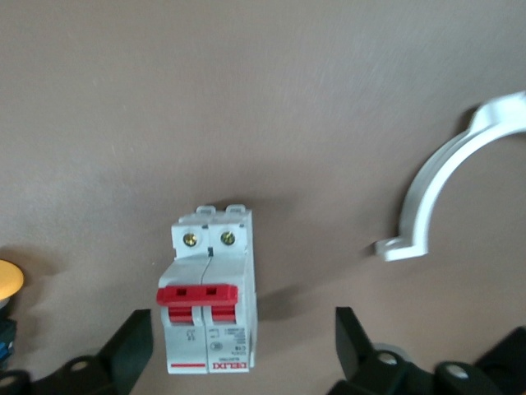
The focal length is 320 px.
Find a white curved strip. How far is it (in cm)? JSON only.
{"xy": [499, 118], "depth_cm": 16.5}
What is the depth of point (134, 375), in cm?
12.8
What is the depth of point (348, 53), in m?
0.174
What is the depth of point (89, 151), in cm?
18.7
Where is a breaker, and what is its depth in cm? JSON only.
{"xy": [207, 288], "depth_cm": 12.7}
